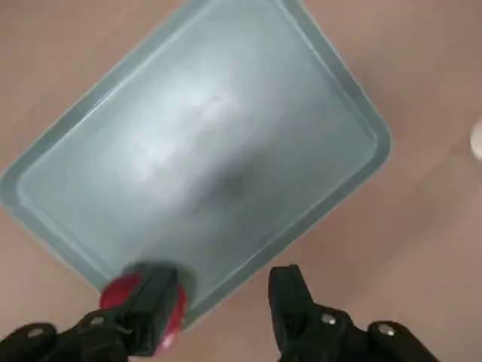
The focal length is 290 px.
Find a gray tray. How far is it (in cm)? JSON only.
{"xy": [231, 128], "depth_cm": 30.4}
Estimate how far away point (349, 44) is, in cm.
30.0
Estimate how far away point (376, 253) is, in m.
0.353
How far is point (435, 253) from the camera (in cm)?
36.2
